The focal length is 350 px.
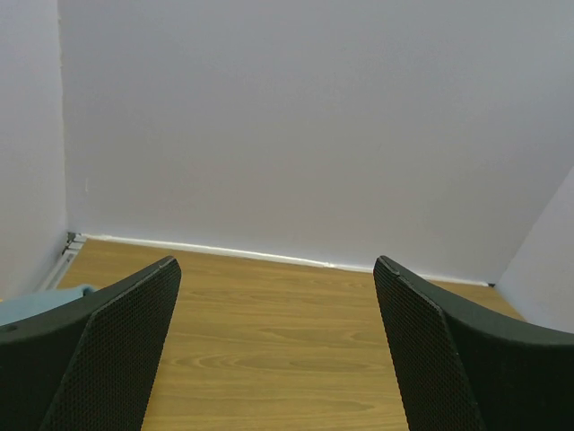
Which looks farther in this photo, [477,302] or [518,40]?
[477,302]

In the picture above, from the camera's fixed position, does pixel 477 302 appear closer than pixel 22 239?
No

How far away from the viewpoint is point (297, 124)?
2.468 ft

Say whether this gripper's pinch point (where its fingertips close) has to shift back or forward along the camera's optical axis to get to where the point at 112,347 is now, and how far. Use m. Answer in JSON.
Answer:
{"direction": "back", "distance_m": 0.054}

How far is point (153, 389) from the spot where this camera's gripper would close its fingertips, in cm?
45.2

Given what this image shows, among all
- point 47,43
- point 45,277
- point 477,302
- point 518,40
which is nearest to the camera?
point 47,43

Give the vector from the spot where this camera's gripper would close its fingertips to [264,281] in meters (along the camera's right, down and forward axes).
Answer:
(-0.050, 0.119, 0.638)

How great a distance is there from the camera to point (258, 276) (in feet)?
2.623

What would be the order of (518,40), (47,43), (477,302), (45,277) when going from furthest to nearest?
(477,302), (518,40), (45,277), (47,43)

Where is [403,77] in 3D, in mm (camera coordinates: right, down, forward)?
(240, -299, 736)

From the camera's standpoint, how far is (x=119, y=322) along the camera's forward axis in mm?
98

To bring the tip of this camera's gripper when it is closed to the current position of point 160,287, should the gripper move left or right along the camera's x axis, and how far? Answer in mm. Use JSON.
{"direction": "left", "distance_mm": 41}

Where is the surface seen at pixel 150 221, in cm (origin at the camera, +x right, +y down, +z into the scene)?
(-32.0, 0.4, 80.6)

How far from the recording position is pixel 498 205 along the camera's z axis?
3.081ft

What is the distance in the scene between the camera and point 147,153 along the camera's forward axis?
0.735m

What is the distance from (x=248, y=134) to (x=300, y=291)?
0.361 meters

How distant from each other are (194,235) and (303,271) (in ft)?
0.912

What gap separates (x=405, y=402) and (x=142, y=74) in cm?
71.9

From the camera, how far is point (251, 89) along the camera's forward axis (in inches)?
27.72

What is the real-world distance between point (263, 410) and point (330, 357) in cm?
17.0

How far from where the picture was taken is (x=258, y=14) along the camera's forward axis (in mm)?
642

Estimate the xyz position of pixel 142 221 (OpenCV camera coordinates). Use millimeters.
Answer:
(-338, 4, 803)

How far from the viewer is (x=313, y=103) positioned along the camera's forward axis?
73.6 centimetres

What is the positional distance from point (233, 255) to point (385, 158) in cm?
42.6

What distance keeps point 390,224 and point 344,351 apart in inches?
15.11

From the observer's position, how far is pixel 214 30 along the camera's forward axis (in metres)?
0.645
